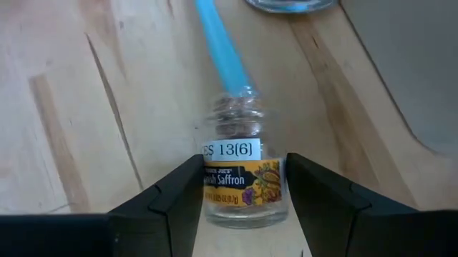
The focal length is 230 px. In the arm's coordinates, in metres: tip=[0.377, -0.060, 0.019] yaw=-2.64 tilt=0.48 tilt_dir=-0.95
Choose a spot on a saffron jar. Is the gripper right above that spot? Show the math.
Saffron jar: at (243, 181)
Going straight down, the gripper lands at: (250, 166)
Gap right in the picture ≈ -0.003 m
Gap up in the picture ≈ -0.005 m
Picture right, in the arm's axes = (cos(yaw), sin(yaw)) = (cos(-2.64), sin(-2.64)) = (-0.877, -0.481)
Picture up, in the arm's axes = (-sin(yaw), cos(yaw)) = (0.481, -0.877)
Move = gap right × picture right + gap up × picture up = -0.003 × (-0.877, -0.481) + (-0.005) × (0.481, -0.877) = (0.000, 0.006) m
Goal = tip + move = (0.377, -0.060) + (0.000, 0.006) = (0.377, -0.054) m
Length of the move = √(0.000² + 0.006²) = 0.006 m
Lined up (within 0.02 m)? 0.006 < 0.02, so yes
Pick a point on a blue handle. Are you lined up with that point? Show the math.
Blue handle: at (222, 53)
Going straight down, the gripper lands at: (250, 166)
Gap right in the picture ≈ -0.015 m
Gap up in the picture ≈ 0.064 m
Picture right, in the arm's axes = (cos(yaw), sin(yaw)) = (cos(-2.64), sin(-2.64)) = (-0.877, -0.481)
Picture up, in the arm's axes = (-sin(yaw), cos(yaw)) = (0.481, -0.877)
Move = gap right × picture right + gap up × picture up = -0.015 × (-0.877, -0.481) + 0.064 × (0.481, -0.877) = (0.044, -0.049) m
Goal = tip + move = (0.377, -0.060) + (0.044, -0.049) = (0.421, -0.109) m
Length of the move = √(0.044² + (-0.049)²) = 0.066 m
Lined up (within 0.02 m)? 0.066 ≥ 0.02, so no
